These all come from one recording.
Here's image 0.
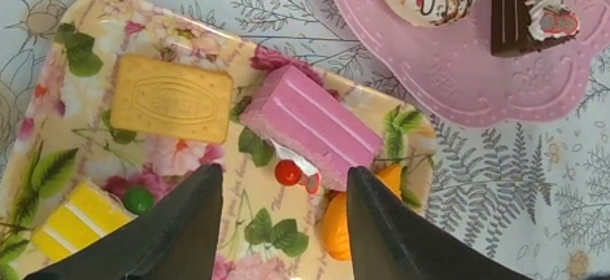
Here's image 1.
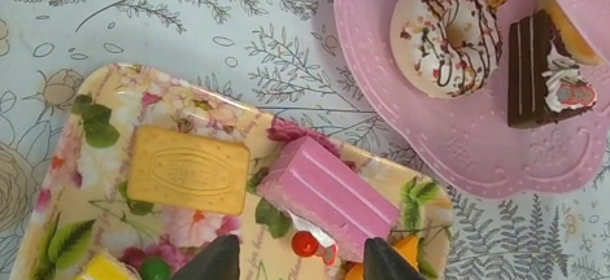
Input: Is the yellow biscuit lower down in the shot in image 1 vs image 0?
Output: Yes
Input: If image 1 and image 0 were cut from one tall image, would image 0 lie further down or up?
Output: Down
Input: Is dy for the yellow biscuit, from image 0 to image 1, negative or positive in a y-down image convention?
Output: Positive
